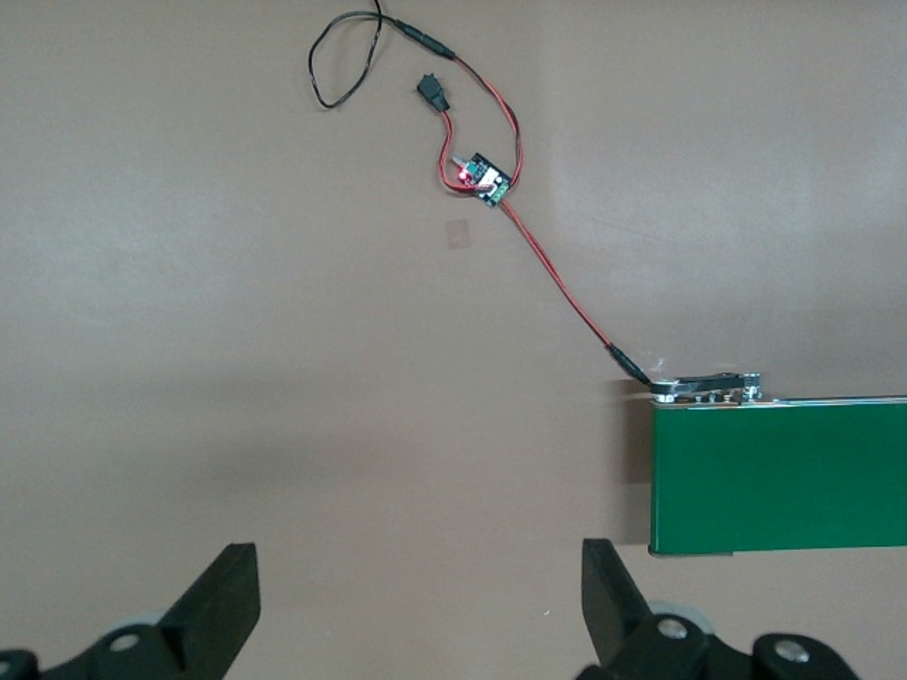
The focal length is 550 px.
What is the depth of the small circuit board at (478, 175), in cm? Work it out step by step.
Actual size ≈ 5.1 cm
Edges: (465, 165), (504, 195)
Size in pixels = √((504 - 465)² + (195 - 165)²) = 49 px
Distance from the camera = focal length · actual size / size in pixels = 550 · 5.1 / 49 = 57.2 cm
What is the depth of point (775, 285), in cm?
59.4
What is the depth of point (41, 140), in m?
0.561
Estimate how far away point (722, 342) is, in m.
0.599
